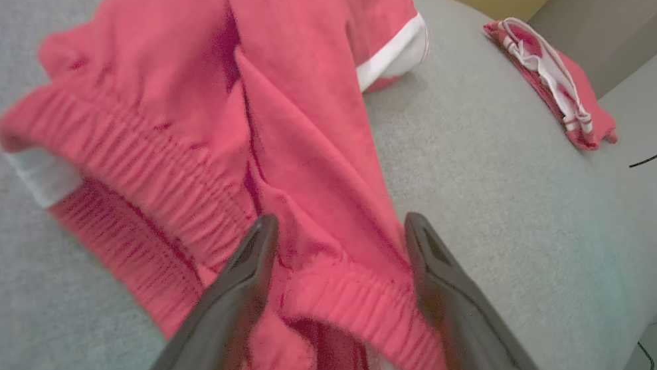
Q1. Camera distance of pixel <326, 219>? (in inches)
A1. Pixel <326, 219> sits about 4.6 inches away.

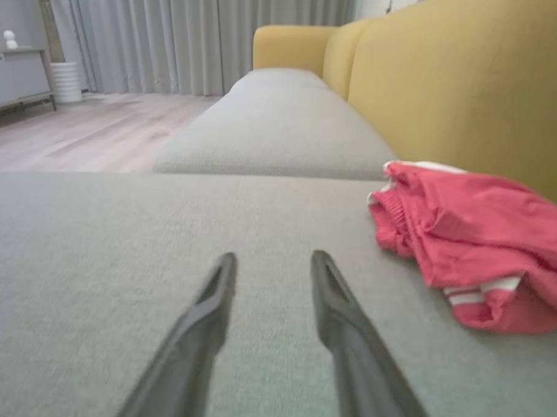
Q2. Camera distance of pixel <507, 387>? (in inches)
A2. Pixel <507, 387> sits about 6.8 inches away.

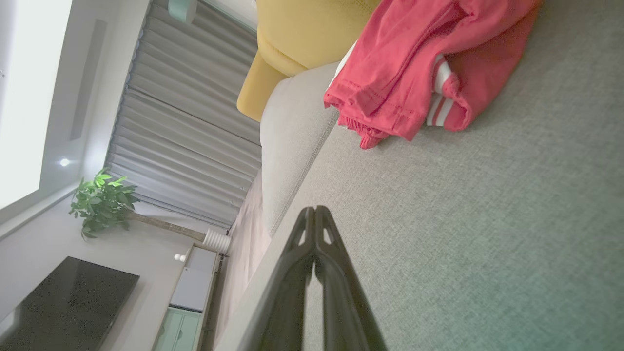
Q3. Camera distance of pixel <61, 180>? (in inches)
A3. Pixel <61, 180> sits about 118.8 inches away.

